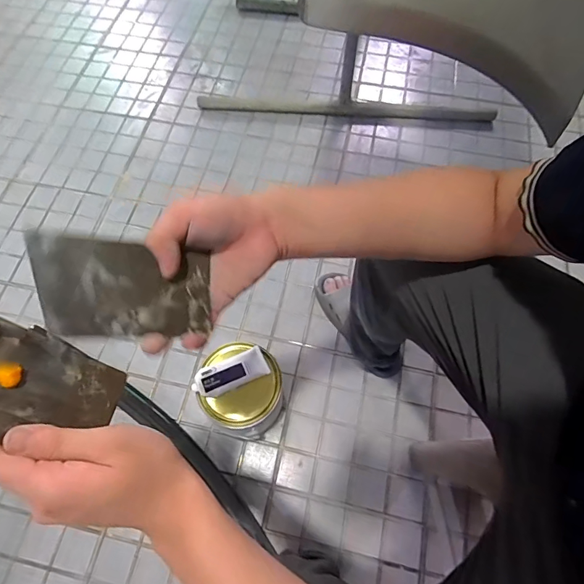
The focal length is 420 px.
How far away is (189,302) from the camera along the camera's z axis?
0.334 metres

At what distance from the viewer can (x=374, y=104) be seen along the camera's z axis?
1.367 metres

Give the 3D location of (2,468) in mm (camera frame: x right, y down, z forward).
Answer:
(-175, 106, 250)

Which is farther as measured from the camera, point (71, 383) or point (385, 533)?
point (385, 533)

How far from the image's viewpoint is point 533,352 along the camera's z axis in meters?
0.442

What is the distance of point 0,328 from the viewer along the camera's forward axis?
28.3 centimetres

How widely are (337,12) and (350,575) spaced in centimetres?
93.2

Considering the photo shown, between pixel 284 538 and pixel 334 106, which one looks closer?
pixel 284 538

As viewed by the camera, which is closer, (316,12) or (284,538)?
(316,12)

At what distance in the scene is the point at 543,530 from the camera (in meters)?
0.389

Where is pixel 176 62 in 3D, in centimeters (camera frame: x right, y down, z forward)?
(-43.0, -85.4, 151.0)

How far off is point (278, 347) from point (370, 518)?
1.320 ft

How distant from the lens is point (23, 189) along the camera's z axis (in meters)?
1.230

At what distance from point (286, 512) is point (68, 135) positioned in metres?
1.260

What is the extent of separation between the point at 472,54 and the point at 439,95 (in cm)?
109.2

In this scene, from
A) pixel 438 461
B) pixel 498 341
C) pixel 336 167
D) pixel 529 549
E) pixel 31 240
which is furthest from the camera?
pixel 336 167

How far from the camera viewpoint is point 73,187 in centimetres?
121.3

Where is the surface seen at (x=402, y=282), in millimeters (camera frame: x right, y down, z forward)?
(130, -12, 493)

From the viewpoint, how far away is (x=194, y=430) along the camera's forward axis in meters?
0.910

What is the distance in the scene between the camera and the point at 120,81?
4.752ft

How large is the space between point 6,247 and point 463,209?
121.9cm

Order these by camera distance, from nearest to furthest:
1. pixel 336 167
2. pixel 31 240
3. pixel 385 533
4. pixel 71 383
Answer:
pixel 31 240
pixel 71 383
pixel 385 533
pixel 336 167

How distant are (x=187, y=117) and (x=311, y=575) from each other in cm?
127.9
